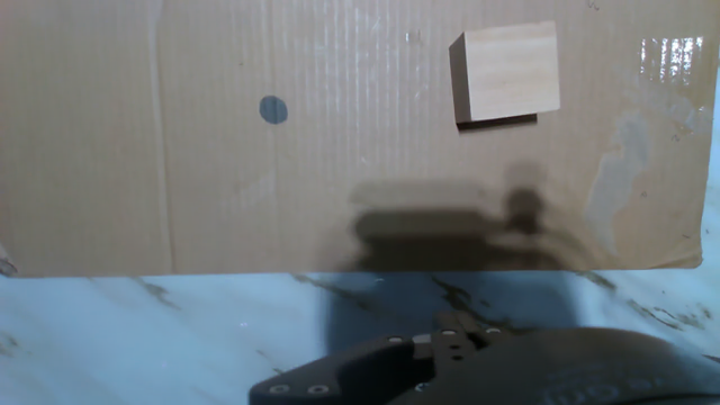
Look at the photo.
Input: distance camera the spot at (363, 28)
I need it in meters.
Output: about 0.394 m
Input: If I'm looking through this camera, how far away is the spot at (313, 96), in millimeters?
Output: about 401 mm
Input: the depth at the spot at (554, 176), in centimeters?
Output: about 41.2 cm
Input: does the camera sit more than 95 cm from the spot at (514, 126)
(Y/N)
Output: N
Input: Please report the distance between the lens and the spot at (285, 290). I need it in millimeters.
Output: about 426 mm
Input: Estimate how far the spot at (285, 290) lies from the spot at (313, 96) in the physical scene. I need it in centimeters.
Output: about 16.2 cm
